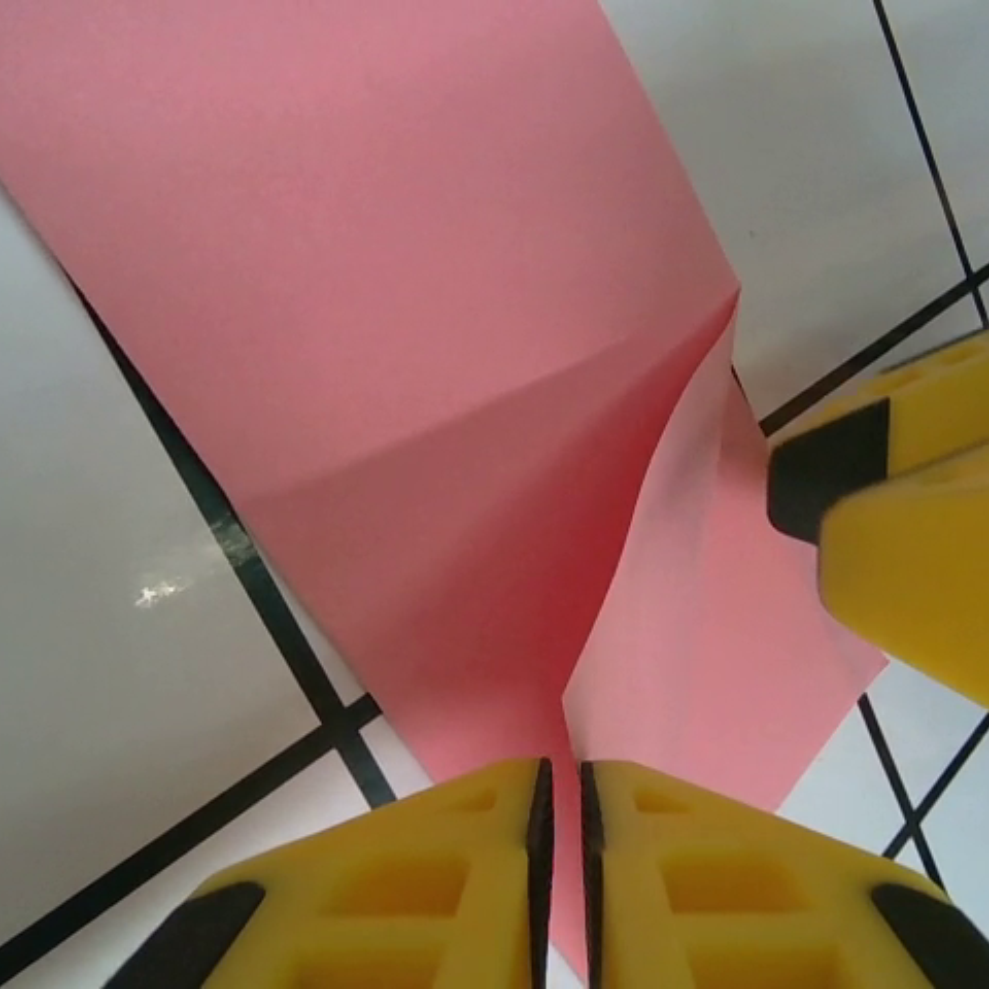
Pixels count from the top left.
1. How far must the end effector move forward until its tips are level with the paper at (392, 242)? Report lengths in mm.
The forward offset of the paper at (392, 242) from the gripper's fingertips along the gripper's axis is 62 mm.
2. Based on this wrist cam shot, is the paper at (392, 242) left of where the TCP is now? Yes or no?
yes
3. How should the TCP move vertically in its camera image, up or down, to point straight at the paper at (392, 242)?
To line up on the paper at (392, 242), the camera view shows the gripper should go up.
